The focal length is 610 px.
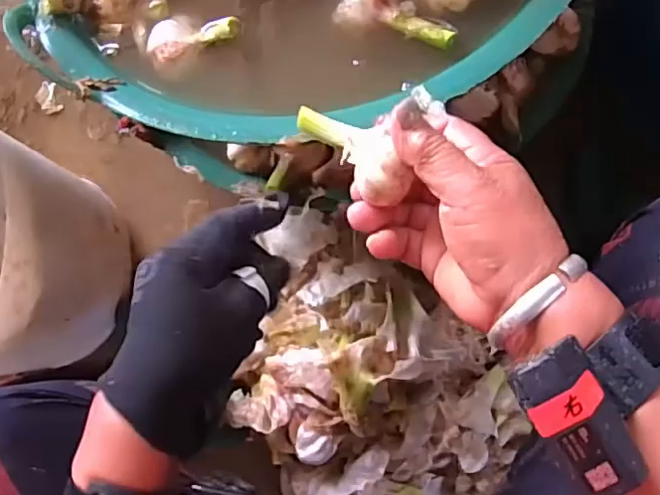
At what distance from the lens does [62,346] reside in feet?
2.078

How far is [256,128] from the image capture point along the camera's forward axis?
434 millimetres

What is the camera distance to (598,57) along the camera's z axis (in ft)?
2.061

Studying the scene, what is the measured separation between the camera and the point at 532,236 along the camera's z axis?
10.41 inches

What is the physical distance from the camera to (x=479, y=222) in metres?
0.268

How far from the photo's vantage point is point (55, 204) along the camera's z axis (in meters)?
0.615
